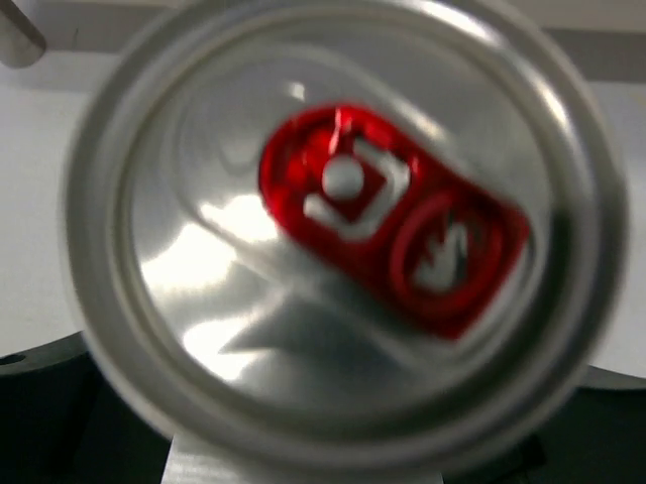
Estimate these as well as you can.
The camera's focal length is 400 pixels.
Is distance camera to the spot at (28, 432) smaller than 5.7 inches? Answer: Yes.
What's the depth of the spot at (602, 87) in this frame? Report lengths in inches. Answer: 7.7 inches.
The spot at (21, 365) and the spot at (634, 135): which of them is farther from the lens? Answer: The spot at (634, 135).
Find the real distance, not the image one, between the spot at (21, 365) and the spot at (634, 135). Report lengths in inches. Answer: 9.8 inches.
